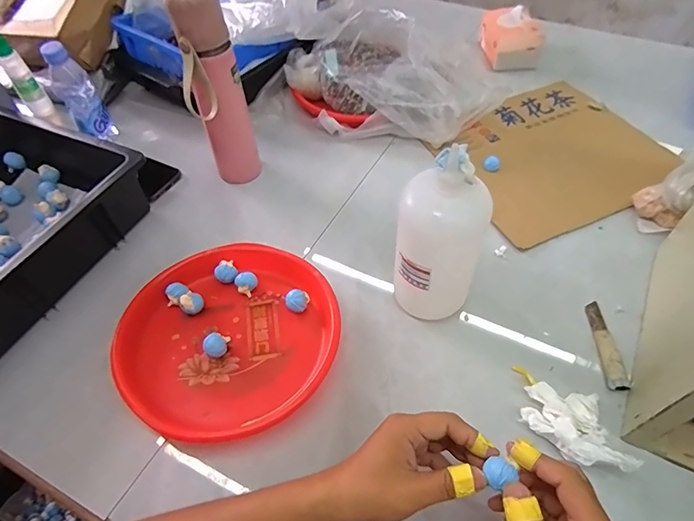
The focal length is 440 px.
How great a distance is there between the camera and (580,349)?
503 mm

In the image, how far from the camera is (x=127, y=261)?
2.043ft

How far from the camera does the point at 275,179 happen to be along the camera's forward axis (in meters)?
0.73

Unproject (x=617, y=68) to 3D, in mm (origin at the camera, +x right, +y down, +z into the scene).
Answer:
(533, -373, 900)

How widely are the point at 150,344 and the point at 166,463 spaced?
0.14m

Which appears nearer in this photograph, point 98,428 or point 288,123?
point 98,428

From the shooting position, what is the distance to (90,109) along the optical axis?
0.75 m

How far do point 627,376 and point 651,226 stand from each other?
251 millimetres

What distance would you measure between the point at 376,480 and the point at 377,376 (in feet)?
0.56

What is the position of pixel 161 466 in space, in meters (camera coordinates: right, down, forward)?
(-0.191, 0.213, 0.440)

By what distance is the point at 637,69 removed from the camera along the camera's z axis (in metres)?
0.89

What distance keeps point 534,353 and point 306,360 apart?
266mm

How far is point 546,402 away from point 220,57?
1.835 ft

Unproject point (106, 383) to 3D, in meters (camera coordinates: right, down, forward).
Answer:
(-0.288, 0.148, 0.522)

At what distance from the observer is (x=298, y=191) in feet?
2.35

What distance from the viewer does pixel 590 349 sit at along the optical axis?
0.50m

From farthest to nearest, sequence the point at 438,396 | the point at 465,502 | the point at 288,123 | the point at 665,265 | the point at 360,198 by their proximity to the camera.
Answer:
1. the point at 288,123
2. the point at 360,198
3. the point at 665,265
4. the point at 438,396
5. the point at 465,502

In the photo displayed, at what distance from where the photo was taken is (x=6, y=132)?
2.262 feet

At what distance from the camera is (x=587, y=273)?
56.9 centimetres

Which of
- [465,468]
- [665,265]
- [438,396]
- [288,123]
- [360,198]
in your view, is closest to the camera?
[465,468]

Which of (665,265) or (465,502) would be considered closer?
(465,502)

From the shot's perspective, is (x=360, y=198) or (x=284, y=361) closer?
(x=284, y=361)

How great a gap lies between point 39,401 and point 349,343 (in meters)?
0.37
